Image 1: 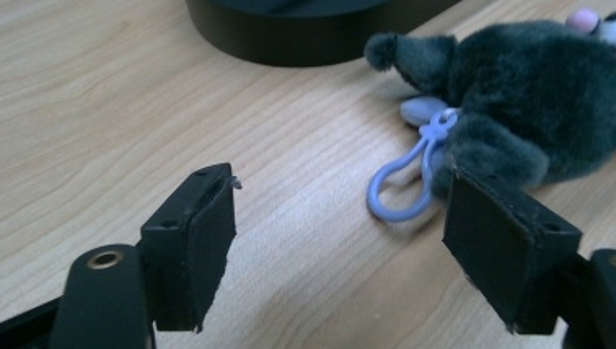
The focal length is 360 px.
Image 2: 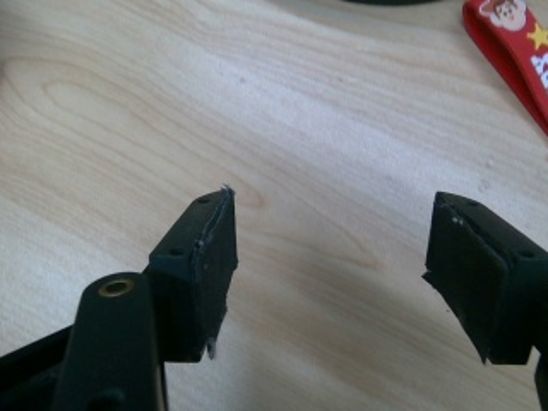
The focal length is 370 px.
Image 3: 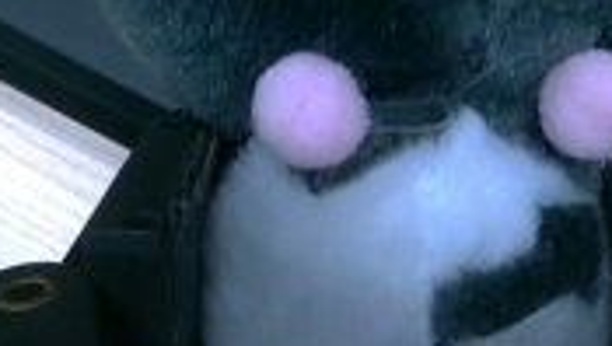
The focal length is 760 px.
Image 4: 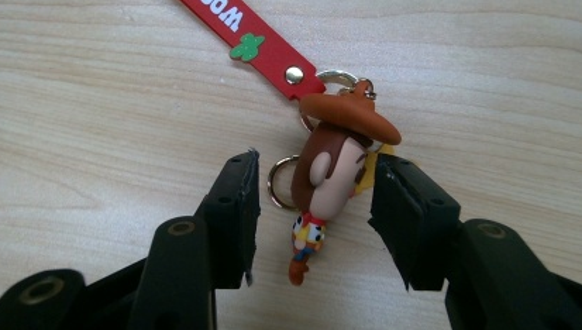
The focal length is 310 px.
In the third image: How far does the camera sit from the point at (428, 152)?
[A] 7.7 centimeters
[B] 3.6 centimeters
[A] 7.7 centimeters
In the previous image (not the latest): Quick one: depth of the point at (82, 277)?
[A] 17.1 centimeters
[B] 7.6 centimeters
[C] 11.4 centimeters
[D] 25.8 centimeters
[B] 7.6 centimeters
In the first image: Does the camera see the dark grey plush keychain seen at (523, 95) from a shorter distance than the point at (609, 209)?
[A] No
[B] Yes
[B] Yes
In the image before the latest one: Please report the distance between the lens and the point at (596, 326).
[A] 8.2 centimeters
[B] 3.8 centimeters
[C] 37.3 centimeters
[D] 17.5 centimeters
[A] 8.2 centimeters
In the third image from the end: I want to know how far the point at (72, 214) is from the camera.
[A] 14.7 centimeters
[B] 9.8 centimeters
[A] 14.7 centimeters
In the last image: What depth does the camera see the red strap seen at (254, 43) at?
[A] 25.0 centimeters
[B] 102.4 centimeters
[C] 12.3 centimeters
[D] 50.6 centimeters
[C] 12.3 centimeters
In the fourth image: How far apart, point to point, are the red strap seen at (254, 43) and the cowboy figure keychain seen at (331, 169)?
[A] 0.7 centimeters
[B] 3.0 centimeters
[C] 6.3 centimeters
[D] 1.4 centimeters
[C] 6.3 centimeters
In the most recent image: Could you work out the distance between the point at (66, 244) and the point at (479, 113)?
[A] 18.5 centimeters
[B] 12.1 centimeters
[A] 18.5 centimeters
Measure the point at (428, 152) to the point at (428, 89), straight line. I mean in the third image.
0.6 centimeters
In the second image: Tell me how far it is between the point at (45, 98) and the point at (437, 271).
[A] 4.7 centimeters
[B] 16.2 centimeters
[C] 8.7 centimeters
[B] 16.2 centimeters
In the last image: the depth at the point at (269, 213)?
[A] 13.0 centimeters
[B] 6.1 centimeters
[A] 13.0 centimeters
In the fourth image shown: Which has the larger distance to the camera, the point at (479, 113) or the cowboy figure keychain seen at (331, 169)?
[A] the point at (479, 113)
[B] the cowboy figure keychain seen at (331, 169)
[A] the point at (479, 113)
